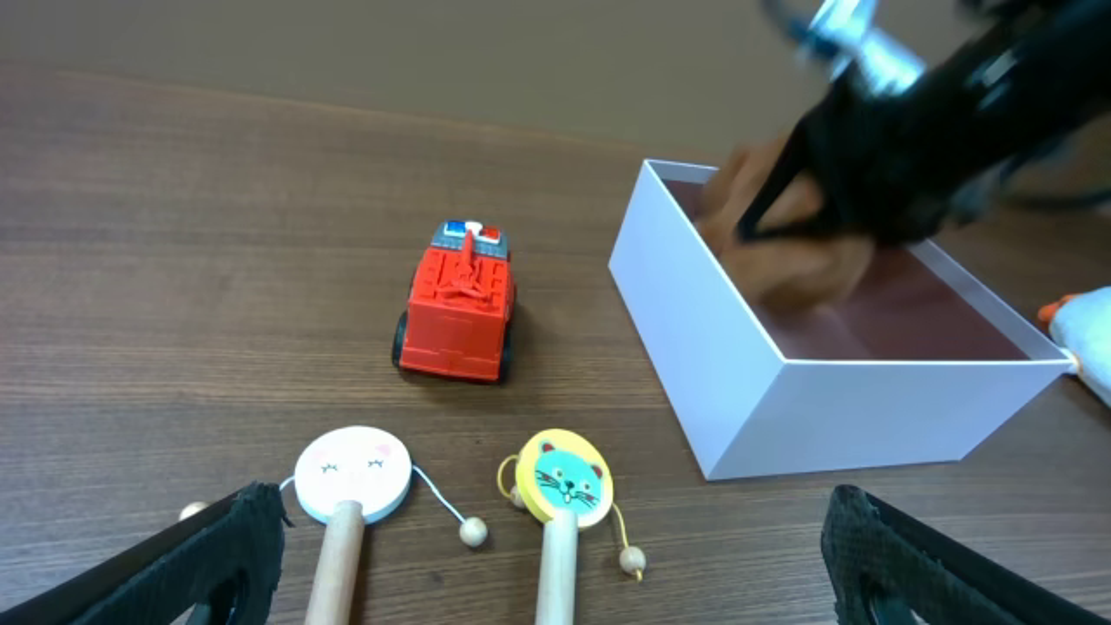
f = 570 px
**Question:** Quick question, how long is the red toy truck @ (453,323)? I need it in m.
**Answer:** Around 0.084 m, longest side.

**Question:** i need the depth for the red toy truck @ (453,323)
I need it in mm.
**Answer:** Estimated at 273 mm.

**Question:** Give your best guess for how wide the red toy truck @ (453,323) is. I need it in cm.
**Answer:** 5.0 cm, roughly.

